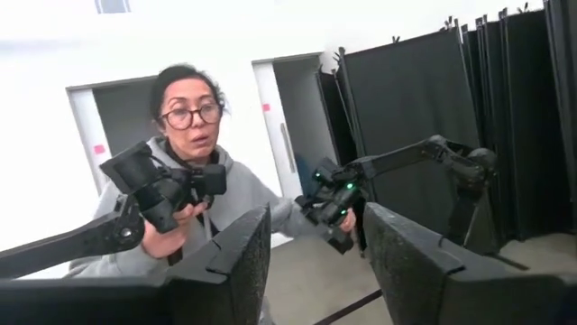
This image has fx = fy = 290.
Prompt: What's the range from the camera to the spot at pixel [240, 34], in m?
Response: About 3.165 meters.

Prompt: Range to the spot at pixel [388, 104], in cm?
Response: About 208.9 centimeters.

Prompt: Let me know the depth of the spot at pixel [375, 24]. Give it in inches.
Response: About 108.8 inches.

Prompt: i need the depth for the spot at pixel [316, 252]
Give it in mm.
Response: About 3032 millimeters.

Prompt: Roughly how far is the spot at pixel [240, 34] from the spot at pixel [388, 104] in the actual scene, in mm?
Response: About 1922 millimeters.

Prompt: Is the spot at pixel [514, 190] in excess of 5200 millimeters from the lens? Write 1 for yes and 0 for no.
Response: 0

